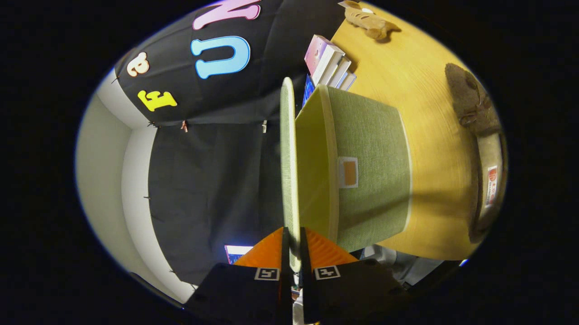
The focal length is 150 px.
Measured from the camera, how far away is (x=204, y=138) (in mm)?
990

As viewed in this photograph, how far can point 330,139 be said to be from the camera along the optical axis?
170mm

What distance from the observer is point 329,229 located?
163 mm

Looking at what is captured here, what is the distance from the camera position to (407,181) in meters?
0.204

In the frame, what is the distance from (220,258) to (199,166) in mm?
861

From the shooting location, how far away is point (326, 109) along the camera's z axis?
17.3 centimetres

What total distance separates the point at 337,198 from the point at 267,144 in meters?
0.968

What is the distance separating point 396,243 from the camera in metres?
0.208

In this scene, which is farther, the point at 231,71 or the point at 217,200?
the point at 217,200

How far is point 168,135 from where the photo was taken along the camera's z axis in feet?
2.999

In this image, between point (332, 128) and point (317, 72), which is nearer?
point (332, 128)

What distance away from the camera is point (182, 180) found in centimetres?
91.1

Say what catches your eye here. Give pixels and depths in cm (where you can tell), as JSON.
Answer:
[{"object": "green fabric storage box", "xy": [373, 171], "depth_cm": 18.4}, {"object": "wooden table", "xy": [429, 118]}, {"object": "white wall", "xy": [104, 167]}, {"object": "tan plush toy", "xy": [368, 20]}]

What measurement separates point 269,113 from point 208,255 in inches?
54.71

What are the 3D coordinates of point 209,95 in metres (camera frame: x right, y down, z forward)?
(-0.551, -0.546, 0.748)

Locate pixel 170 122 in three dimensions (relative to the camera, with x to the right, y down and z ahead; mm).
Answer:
(-1069, -464, 899)

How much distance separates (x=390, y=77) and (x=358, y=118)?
19.1 centimetres

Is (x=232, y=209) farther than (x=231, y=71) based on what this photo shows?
Yes
